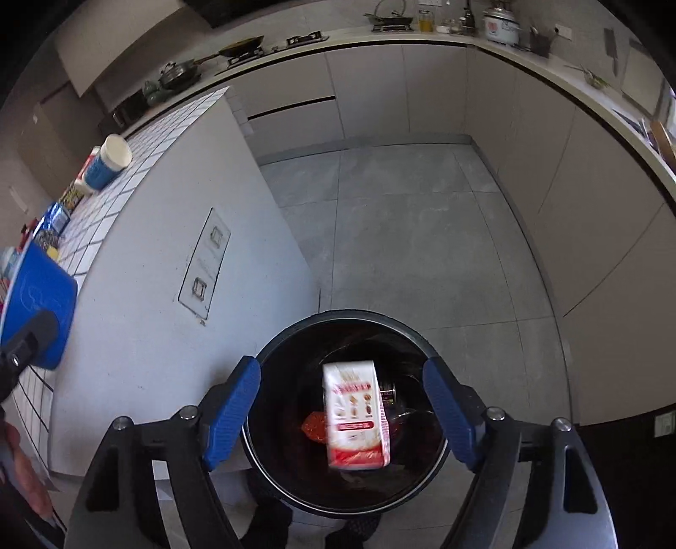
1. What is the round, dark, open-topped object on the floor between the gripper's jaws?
It is a trash bin with a few items inside it.
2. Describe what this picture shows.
A gripper is positioned over a dark bin holding a red and white package, in a kitchen with pale cabinets, a gray tiled floor, and pans on the far counter.
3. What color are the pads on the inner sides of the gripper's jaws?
The pads are blue.
4. Q: distance between the spot at <456, 111> and the black trash bin at <274, 476> (inches)?
74.1
